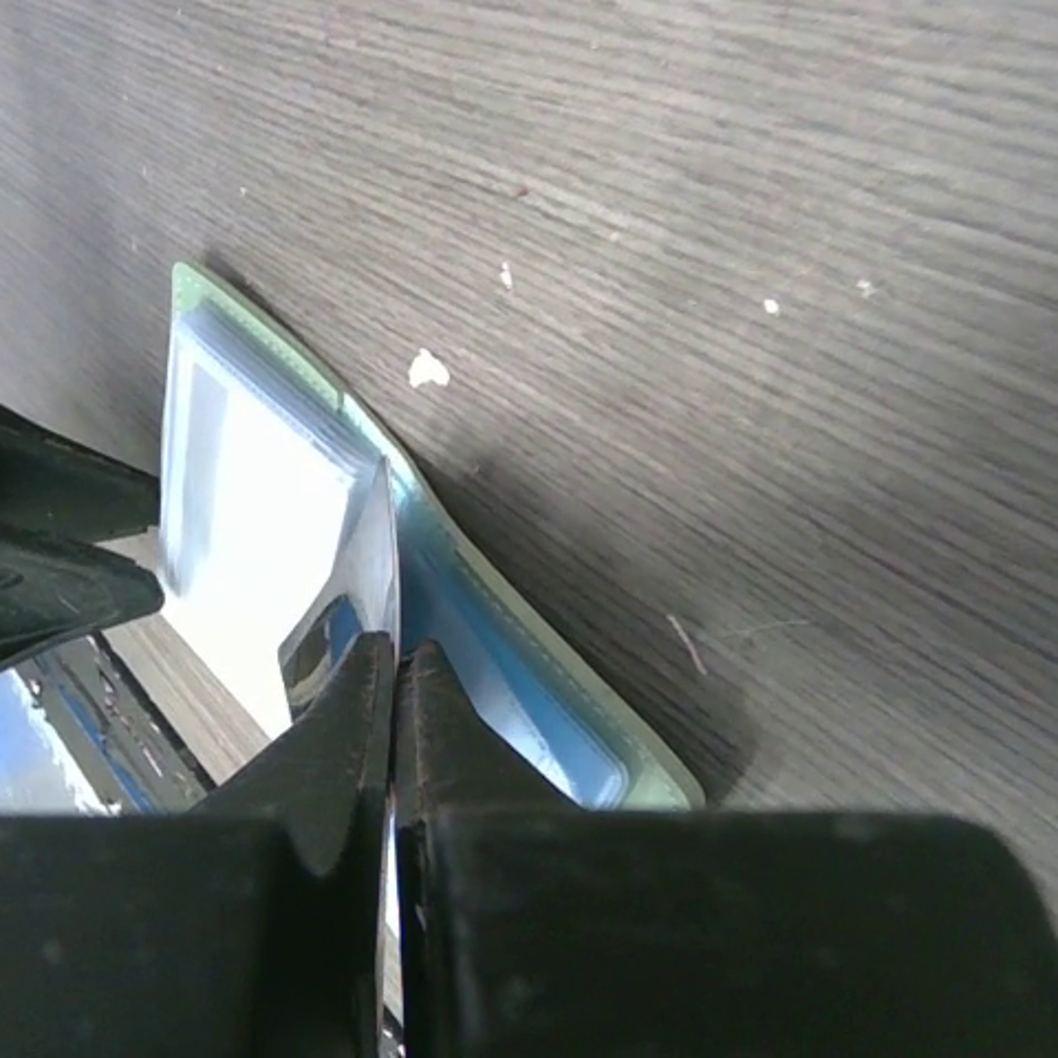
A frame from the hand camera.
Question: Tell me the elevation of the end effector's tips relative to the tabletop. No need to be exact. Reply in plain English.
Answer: To bring its tips level with the tabletop, the hand must descend 0.03 m.

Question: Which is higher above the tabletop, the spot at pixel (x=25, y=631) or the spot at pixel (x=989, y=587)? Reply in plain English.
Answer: Of the spot at pixel (x=25, y=631) and the spot at pixel (x=989, y=587), the spot at pixel (x=25, y=631) is higher.

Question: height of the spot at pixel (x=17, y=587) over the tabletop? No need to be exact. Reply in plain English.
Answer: Relative to the tabletop, the height of the spot at pixel (x=17, y=587) is 0.05 m.

